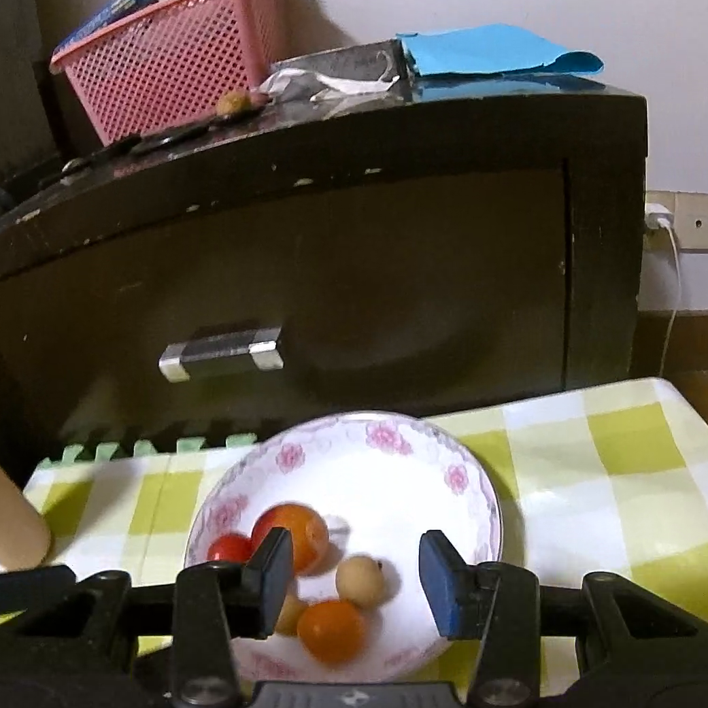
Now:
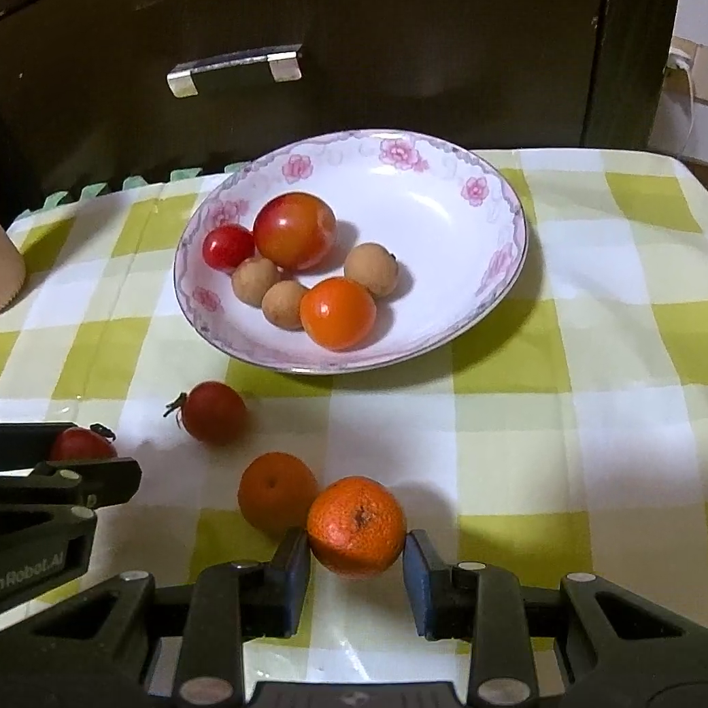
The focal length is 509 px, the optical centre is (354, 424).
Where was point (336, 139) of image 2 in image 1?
[323, 425]
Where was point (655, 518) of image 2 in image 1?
out of view
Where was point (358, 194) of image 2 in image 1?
[347, 482]
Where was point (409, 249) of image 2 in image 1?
[395, 540]
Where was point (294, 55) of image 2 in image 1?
[273, 345]
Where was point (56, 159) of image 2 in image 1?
[68, 416]
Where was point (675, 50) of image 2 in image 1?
[653, 208]
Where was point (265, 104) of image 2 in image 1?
[256, 381]
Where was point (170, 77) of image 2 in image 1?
[161, 363]
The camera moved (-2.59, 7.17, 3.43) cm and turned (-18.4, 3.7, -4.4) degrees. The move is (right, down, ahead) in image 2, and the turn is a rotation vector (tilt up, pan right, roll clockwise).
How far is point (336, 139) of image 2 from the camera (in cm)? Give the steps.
In image 1: (323, 425)
Lens distortion: too large to triangulate
Depth by eye ≈ 28.3 cm
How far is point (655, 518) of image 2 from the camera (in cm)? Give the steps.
In image 1: out of view, so can't triangulate
Depth by eye ≈ 18.5 cm
